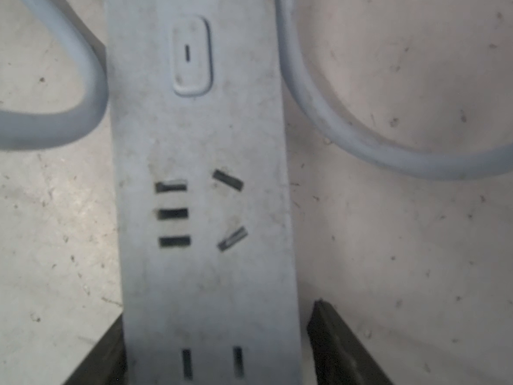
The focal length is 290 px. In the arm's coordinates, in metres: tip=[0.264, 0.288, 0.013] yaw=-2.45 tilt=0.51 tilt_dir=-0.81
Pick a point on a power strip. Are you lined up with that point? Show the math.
Power strip: pixel (239, 235)
Going straight down, the gripper lands at: (230, 320)
Error right in the image ≈ 0.002 m
Error up in the image ≈ 0.031 m
Image right, in the arm's axes = (cos(yaw), sin(yaw)) = (cos(-2.45), sin(-2.45)) = (-0.770, -0.638)
Image up, in the arm's axes = (-sin(yaw), cos(yaw)) = (0.638, -0.770)
Move = error right * image right + error up * image up = 0.002 * (-0.770, -0.638) + 0.031 * (0.638, -0.770) = (0.018, -0.025) m
New position = tip + move = (0.264, 0.288) + (0.018, -0.025) = (0.282, 0.263) m
Length of the move = sqrt(0.018^2 + (-0.025)^2) = 0.031 m
Lined up (within 0.02 m)? 0.031 >= 0.02, so no
